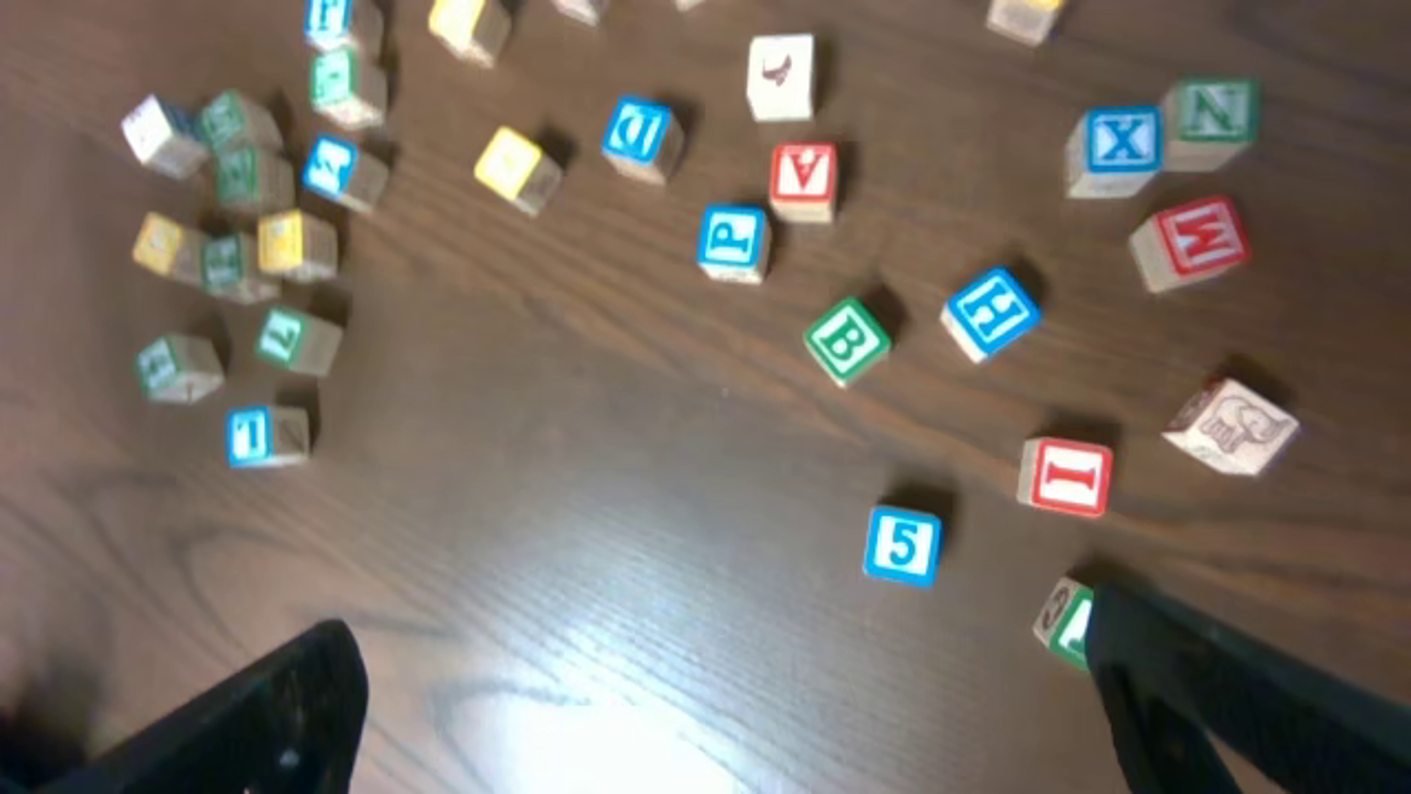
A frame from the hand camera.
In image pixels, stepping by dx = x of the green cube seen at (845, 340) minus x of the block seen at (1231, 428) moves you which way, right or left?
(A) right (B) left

(B)

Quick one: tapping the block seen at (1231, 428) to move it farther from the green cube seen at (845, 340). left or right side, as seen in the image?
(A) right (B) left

(B)

